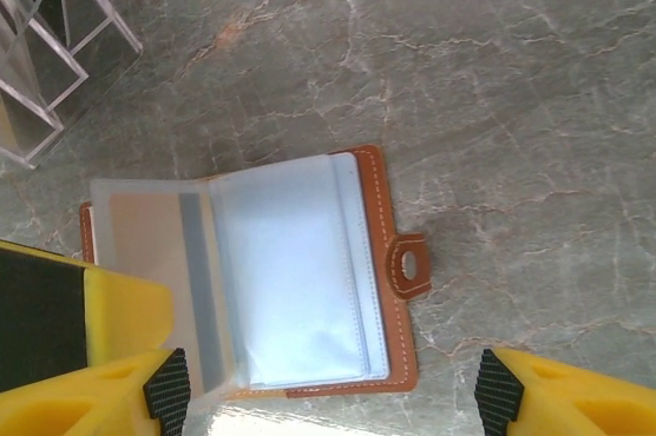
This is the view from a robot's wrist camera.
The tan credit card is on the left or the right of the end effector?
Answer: left
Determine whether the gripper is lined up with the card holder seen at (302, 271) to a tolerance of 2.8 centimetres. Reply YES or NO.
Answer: NO
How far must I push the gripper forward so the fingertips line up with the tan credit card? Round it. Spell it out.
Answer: eight centimetres
